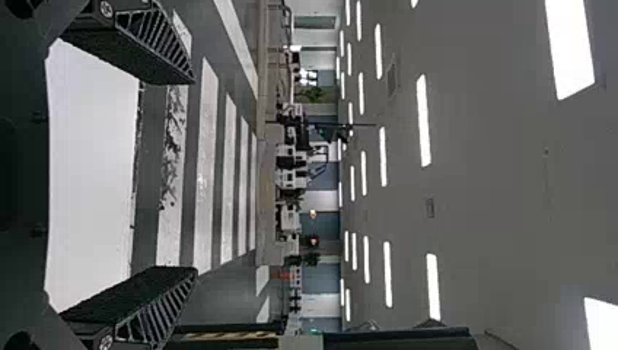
Q1. How far do you reckon the spot at pixel <398, 174> is from the spot at pixel <251, 203>, in m? Reply in plain English.
A1. ~2.75 metres

Q2. How far away from the viewer does the spot at pixel <251, 203> sit, in m? Reply in plain English.
A2. The depth is 5.93 metres.

Q3. Which one is deeper in the image, the spot at pixel <474, 314> or the spot at pixel <588, 76>? Reply in plain English.
A3. The farther one is the spot at pixel <474, 314>.

Q4. Please tell me whether the spot at pixel <398, 174> or the spot at pixel <500, 40> is farther from the camera. Reply in plain English.
A4. The spot at pixel <398, 174>, it's more distant.

Q5. Of the two, the spot at pixel <260, 66> and the spot at pixel <325, 253>, which is closest to the camera? Reply in plain English.
A5. The closer one is the spot at pixel <260, 66>.

Q6. How far would I have to move to get from the spot at pixel <260, 66> to the spot at pixel <500, 40> in a straight line, in m? Reply in plain English.
A6. 5.10 metres or so.

